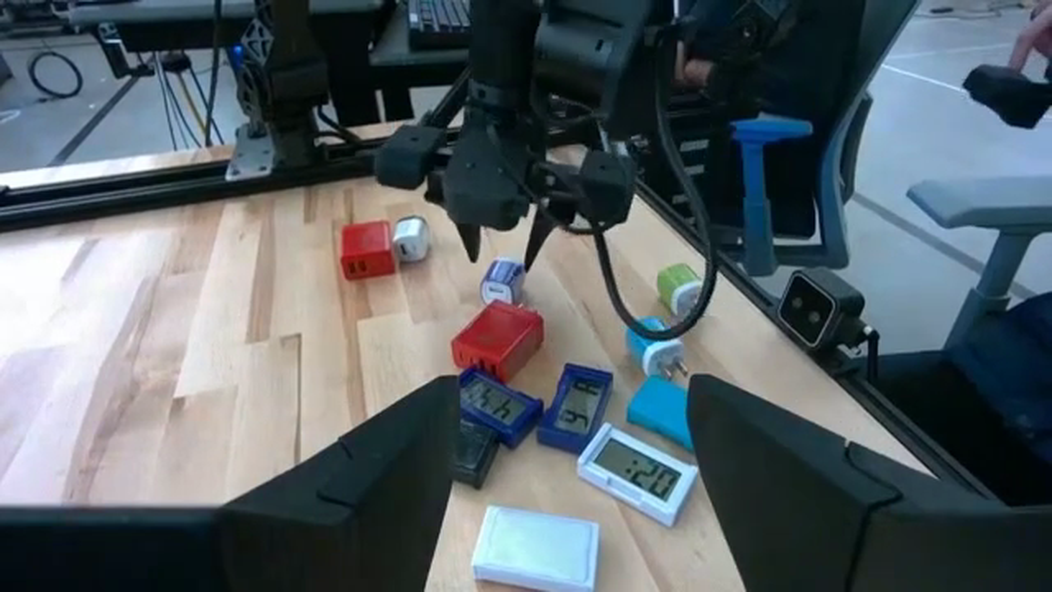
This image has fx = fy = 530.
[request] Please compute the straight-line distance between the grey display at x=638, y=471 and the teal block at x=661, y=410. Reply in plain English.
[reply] 4.8cm
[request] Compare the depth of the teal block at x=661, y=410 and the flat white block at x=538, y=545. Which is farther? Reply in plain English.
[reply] The teal block.
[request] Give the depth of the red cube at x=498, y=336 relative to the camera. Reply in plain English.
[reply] It's 38.1cm away.
